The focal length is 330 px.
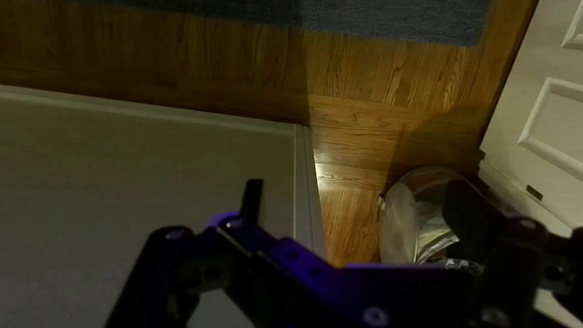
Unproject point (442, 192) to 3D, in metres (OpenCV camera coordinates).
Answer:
(0.603, 0.109, 1.352)

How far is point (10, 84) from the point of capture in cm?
146.0

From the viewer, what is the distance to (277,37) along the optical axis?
135.9cm

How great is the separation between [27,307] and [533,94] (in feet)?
5.240

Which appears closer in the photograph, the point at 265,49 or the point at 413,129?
the point at 265,49

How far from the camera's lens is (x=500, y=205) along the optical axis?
54.76 inches

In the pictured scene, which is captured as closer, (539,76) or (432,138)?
(539,76)

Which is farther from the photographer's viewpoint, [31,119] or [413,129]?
[413,129]

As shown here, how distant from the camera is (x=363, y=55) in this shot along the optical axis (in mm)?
1388

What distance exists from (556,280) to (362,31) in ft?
4.494

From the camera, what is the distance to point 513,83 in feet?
4.527

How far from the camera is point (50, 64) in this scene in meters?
1.423

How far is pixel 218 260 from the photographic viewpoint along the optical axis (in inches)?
4.45

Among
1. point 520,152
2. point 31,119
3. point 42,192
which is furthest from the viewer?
point 520,152

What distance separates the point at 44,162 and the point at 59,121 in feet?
1.199

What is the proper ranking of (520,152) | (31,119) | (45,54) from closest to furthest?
(31,119)
(520,152)
(45,54)

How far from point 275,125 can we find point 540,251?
1380 mm

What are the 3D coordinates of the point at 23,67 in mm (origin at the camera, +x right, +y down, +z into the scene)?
(-1150, -417, 1429)

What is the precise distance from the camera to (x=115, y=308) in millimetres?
80

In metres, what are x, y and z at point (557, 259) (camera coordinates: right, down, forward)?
(0.088, 0.032, 0.112)

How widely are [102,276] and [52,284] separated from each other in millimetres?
71

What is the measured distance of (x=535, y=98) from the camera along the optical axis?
4.125 ft

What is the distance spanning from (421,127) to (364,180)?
356mm
